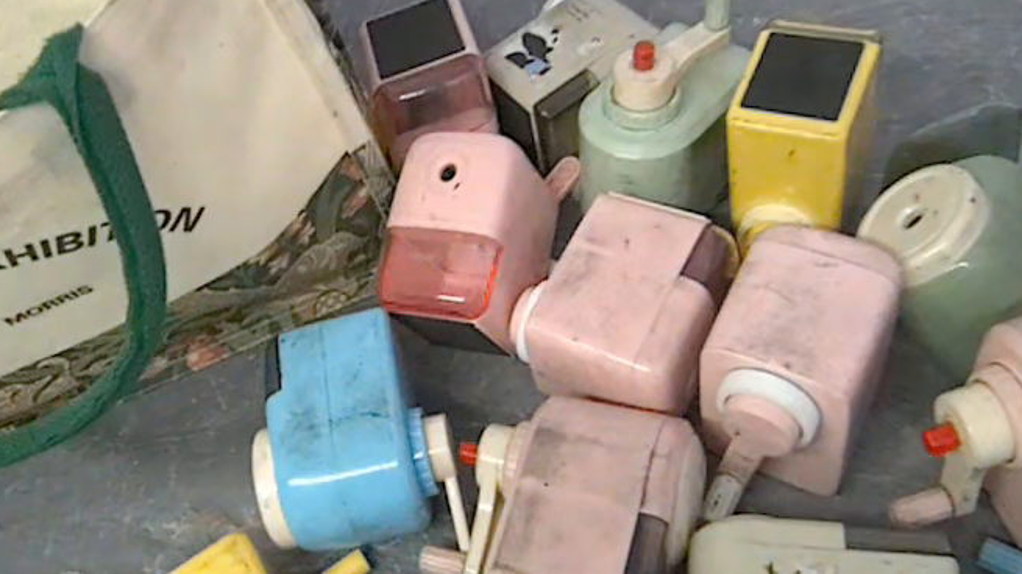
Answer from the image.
(1) Could you tell me the width of the blue sharpener seen at x=340, y=451? [centimetres] Reply in plain English.
Solution: That'd be about 7.2 centimetres.
(2) Depth reading at the blue sharpener seen at x=340, y=451? [centimetres] Reply in plain English.
Solution: Somewhere near 41.5 centimetres.
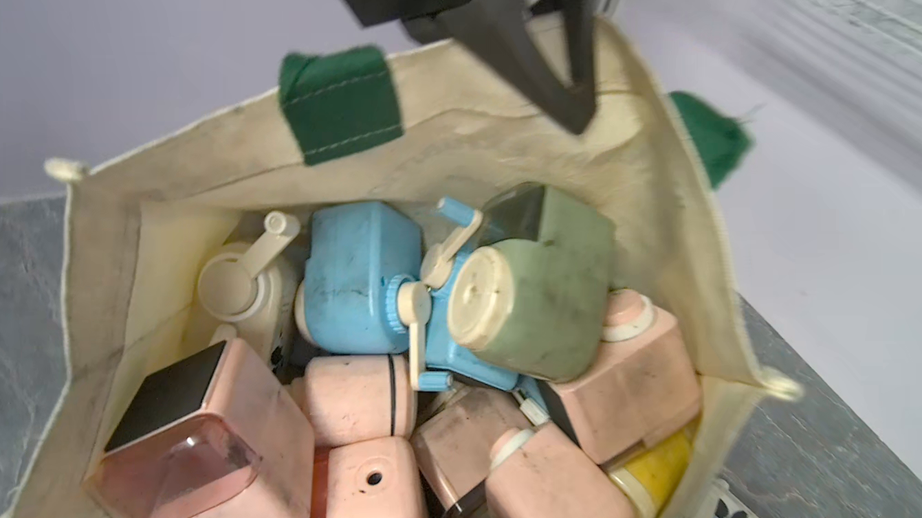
(3) Could you tell me the width of the pale green sharpener seen at x=527, y=306? [centimetres] Reply in plain English.
Solution: That'd be about 7.5 centimetres.
(4) Depth reading at the pale green sharpener seen at x=527, y=306? [centimetres] Reply in plain English.
Solution: Somewhere near 22.3 centimetres.
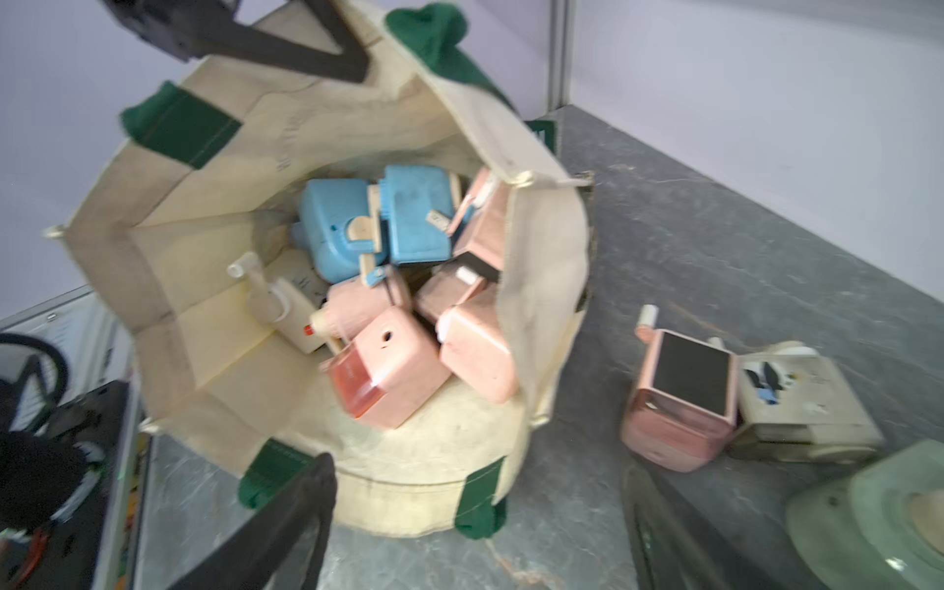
(5) Depth reading at the blue sharpener seen at x=332, y=197? [centimetres] Reply in plain English.
Solution: Somewhere near 28.6 centimetres.
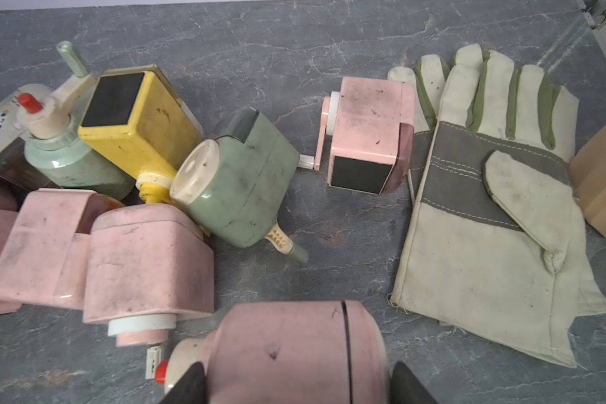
(6) Depth reading at the pink sharpener seen at x=367, y=113? [centimetres] Reply in plain English.
Solution: Somewhere near 20.7 centimetres.
